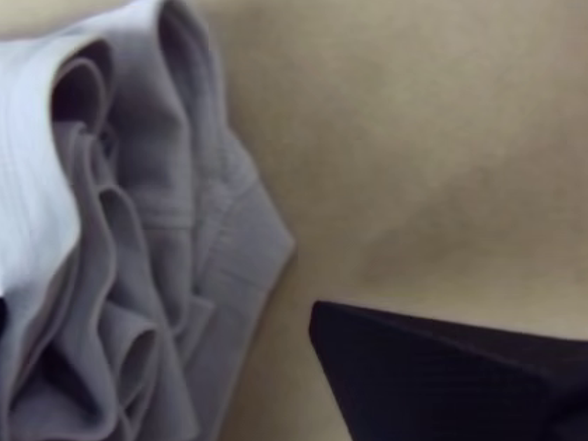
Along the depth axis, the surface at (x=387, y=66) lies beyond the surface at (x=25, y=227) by 6.3 centimeters.
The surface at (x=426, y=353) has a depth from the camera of 7.4 centimeters.
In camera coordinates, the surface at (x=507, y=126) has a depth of 15.0 centimeters.
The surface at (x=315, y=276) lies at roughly 14.2 centimeters from the camera.
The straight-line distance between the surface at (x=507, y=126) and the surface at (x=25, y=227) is 14.6 centimeters.
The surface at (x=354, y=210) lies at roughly 14.4 centimeters from the camera.
